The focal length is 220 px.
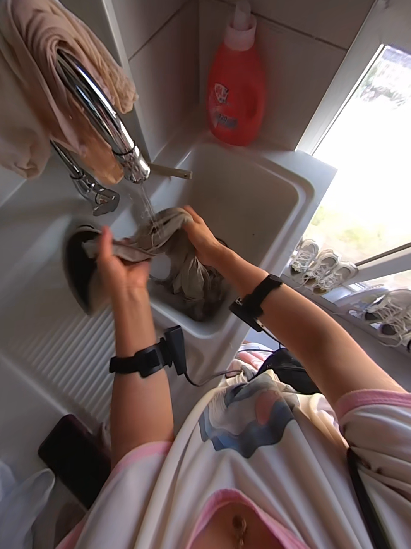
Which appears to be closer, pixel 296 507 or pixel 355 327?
pixel 296 507

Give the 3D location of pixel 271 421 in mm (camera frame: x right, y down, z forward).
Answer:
(79, 173, 271)

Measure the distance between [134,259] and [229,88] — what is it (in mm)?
392

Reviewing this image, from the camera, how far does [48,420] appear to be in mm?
501

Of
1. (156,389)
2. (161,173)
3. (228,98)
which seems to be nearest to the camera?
(156,389)

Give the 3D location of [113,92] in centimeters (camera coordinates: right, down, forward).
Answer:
(-9.4, -18.8, 21.1)

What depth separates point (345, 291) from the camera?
128.8cm

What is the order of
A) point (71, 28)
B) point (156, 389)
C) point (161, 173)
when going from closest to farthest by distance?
point (71, 28) → point (156, 389) → point (161, 173)

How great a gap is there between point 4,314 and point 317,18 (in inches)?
32.17

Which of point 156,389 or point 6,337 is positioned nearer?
point 156,389

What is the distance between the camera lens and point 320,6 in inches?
13.05

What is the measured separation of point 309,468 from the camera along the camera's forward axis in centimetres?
19.4

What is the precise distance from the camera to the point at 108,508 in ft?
0.700

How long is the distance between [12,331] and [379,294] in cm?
140.9

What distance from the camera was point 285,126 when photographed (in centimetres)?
49.1

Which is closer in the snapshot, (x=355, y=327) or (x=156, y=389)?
(x=156, y=389)

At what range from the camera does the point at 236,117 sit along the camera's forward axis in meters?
0.472

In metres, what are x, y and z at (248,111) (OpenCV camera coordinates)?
(0.094, -0.358, 0.459)

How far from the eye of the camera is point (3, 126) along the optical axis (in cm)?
17.8

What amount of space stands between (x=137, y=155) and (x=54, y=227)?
1.299 feet

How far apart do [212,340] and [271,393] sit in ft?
0.542

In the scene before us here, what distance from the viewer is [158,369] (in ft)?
1.047

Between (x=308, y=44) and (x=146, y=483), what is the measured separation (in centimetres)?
68.7
